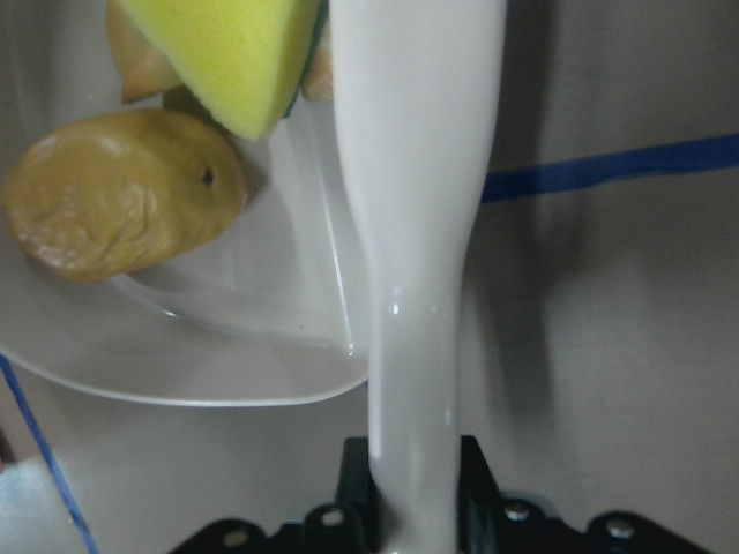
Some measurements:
### Give me the range from the camera to the spot at (x=465, y=495). Round it.
13 centimetres

### Which has the larger depth value, the spot at (x=409, y=267) or the spot at (x=208, y=256)?
the spot at (x=208, y=256)

### Ranking the spot at (x=534, y=350) and the spot at (x=92, y=314) by distance from the camera, which comes out farther?
the spot at (x=92, y=314)

### What's the spatial distance between the spot at (x=133, y=365) and the spot at (x=409, y=267)? Round it.
14 centimetres

### Are the camera and the spot at (x=9, y=45) separated by more than 40 centimetres?
no

### Give me the range from the camera to the spot at (x=133, y=365). Round it.
22 centimetres

### Measure the spot at (x=534, y=350) to the spot at (x=208, y=256), straight line. Round it.
14 centimetres

